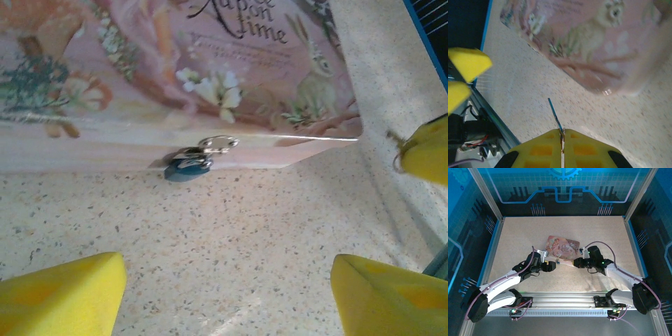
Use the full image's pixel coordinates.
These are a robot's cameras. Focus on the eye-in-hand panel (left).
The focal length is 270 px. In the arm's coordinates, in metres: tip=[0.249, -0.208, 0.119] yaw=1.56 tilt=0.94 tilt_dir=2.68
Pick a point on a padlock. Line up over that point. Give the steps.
Padlock: at (186, 168)
Where the gripper would land: (145, 265)
Gap right in the picture ≈ 0.008 m
Gap up in the picture ≈ 0.057 m
Picture right, in the arm's axes = (cos(yaw), sin(yaw)) = (cos(1.56), sin(1.56)) = (0.011, 1.000)
Picture up, in the arm's axes = (-sin(yaw), cos(yaw)) = (-1.000, 0.011)
Move = gap right × picture right + gap up × picture up = 0.008 × (0.011, 1.000) + 0.057 × (-1.000, 0.011) = (-0.057, 0.009) m
Goal = tip + move = (0.249, -0.208) + (-0.057, 0.009) = (0.192, -0.199) m
Length of the move = √((-0.057)² + 0.009²) = 0.058 m
Lined up before the move (within 0.02 m)? 0.058 ≥ 0.02, so no
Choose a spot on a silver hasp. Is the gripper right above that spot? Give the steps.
Silver hasp: at (219, 143)
Where the gripper would land: (145, 265)
Gap right in the picture ≈ 0.014 m
Gap up in the picture ≈ 0.062 m
Picture right, in the arm's axes = (cos(yaw), sin(yaw)) = (cos(1.56), sin(1.56)) = (0.011, 1.000)
Picture up, in the arm's axes = (-sin(yaw), cos(yaw)) = (-1.000, 0.011)
Move = gap right × picture right + gap up × picture up = 0.014 × (0.011, 1.000) + 0.062 × (-1.000, 0.011) = (-0.062, 0.015) m
Goal = tip + move = (0.249, -0.208) + (-0.062, 0.015) = (0.187, -0.193) m
Length of the move = √((-0.062)² + 0.015²) = 0.064 m
Lined up (within 0.02 m)? 0.064 ≥ 0.02, so no
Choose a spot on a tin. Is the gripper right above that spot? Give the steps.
Tin: at (176, 71)
Where the gripper would land: (145, 265)
Gap right in the picture ≈ -0.017 m (as if seen from straight overhead; perspective puts the point's pixel right of the landing spot)
Gap up in the picture ≈ 0.091 m
Picture right, in the arm's axes = (cos(yaw), sin(yaw)) = (cos(1.56), sin(1.56)) = (0.011, 1.000)
Picture up, in the arm's axes = (-sin(yaw), cos(yaw)) = (-1.000, 0.011)
Move = gap right × picture right + gap up × picture up = -0.017 × (0.011, 1.000) + 0.091 × (-1.000, 0.011) = (-0.091, -0.016) m
Goal = tip + move = (0.249, -0.208) + (-0.091, -0.016) = (0.158, -0.224) m
Length of the move = √((-0.091)² + (-0.016)²) = 0.092 m
Lined up (within 0.02 m)? 0.092 ≥ 0.02, so no
